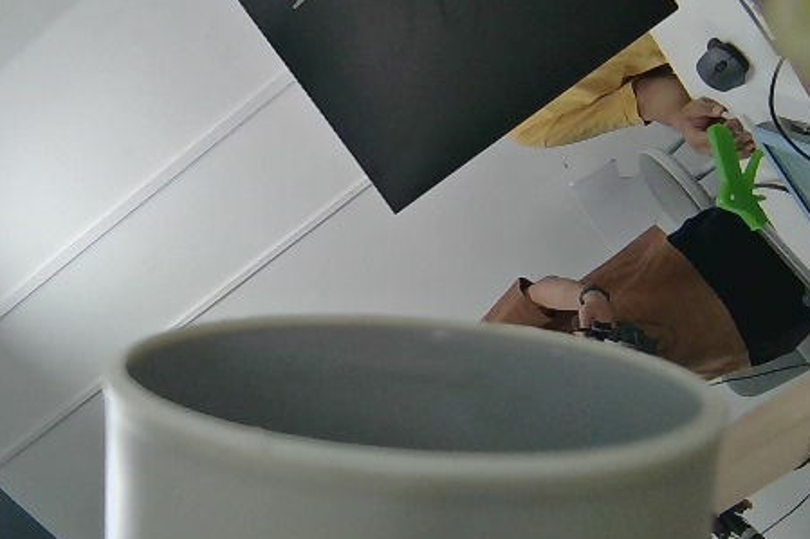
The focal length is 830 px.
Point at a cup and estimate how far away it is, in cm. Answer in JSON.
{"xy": [419, 514], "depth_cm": 8.7}
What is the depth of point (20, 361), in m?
2.94
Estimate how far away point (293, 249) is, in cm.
282.4
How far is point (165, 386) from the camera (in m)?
0.14
